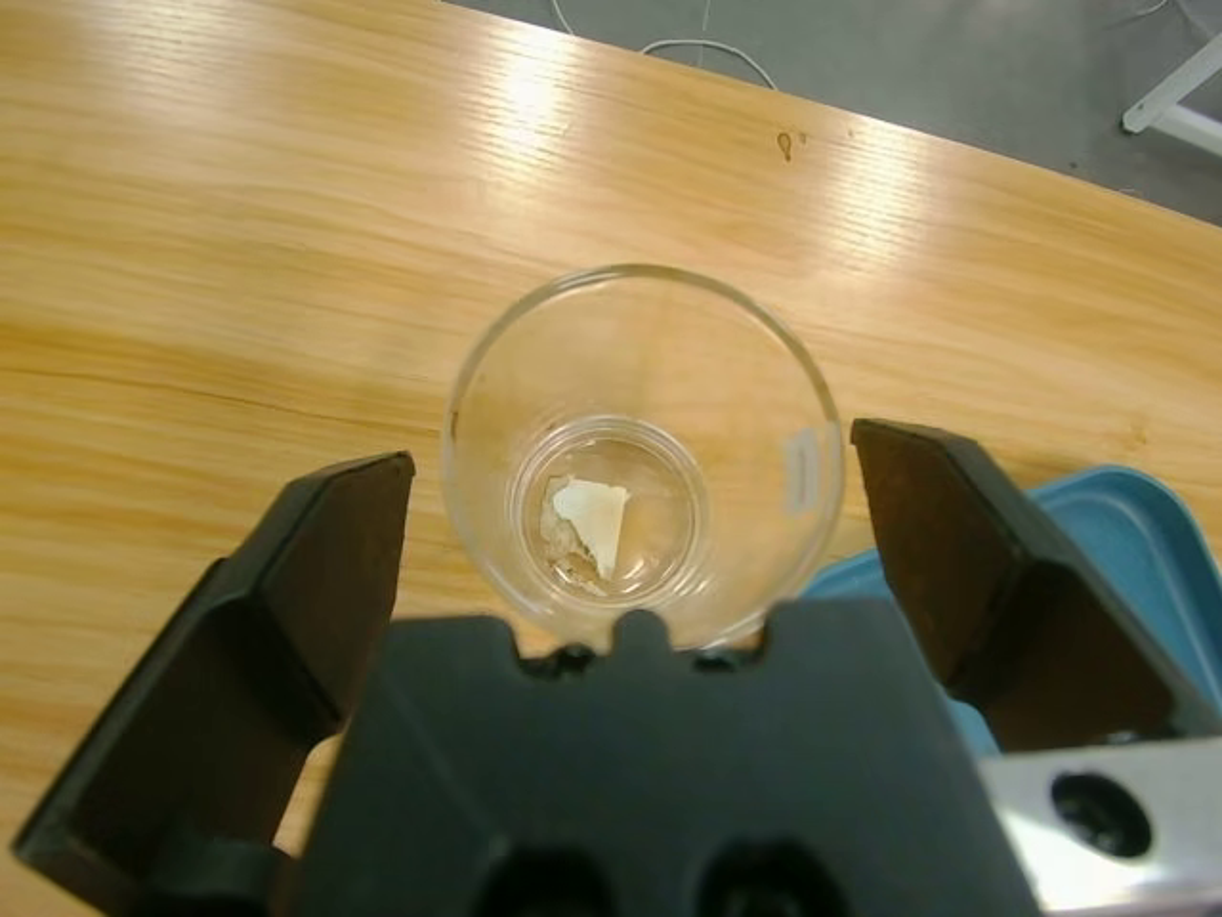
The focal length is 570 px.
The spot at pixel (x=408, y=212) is 0 mm above the table.
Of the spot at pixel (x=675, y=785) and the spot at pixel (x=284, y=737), the spot at pixel (x=675, y=785) is higher.
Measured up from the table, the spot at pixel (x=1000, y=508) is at 107 mm.
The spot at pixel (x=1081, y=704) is 113 mm above the table.
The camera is 176 mm above the table.
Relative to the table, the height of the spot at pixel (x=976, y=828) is 135 mm.
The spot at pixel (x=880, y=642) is 123 mm above the table.
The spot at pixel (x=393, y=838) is 127 mm above the table.
